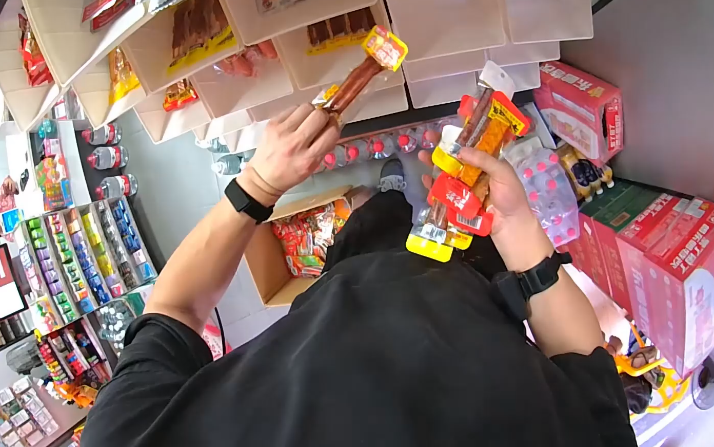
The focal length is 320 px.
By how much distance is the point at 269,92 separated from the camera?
64.3cm

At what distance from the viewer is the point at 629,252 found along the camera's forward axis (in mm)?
682

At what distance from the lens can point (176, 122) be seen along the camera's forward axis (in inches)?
27.12

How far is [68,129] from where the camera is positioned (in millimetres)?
1226

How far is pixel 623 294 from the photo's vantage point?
853mm

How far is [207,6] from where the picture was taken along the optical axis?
43.3 cm

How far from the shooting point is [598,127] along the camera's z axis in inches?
26.98

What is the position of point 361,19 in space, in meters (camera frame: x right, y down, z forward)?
(0.013, -0.436, 0.576)

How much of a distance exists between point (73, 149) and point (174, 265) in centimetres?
174.9

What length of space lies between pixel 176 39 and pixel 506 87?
1.931 feet

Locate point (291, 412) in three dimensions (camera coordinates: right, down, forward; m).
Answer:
(-0.045, 0.138, 0.195)

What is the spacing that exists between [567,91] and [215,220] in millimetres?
1005

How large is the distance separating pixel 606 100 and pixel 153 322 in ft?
3.645

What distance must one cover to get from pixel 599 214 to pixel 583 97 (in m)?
0.410

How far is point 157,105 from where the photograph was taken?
0.661 metres

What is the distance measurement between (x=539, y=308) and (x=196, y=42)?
2.297ft

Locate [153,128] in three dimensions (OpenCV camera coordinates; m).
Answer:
(-0.539, -0.241, 0.681)

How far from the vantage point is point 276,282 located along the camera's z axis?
1451 mm
